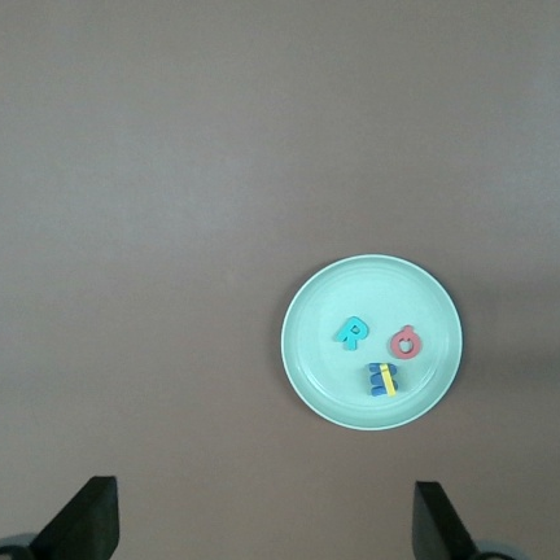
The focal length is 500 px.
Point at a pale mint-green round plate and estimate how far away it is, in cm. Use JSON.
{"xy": [385, 291], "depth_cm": 56.7}
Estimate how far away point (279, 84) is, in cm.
54.1
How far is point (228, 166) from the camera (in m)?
0.559
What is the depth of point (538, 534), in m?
0.609
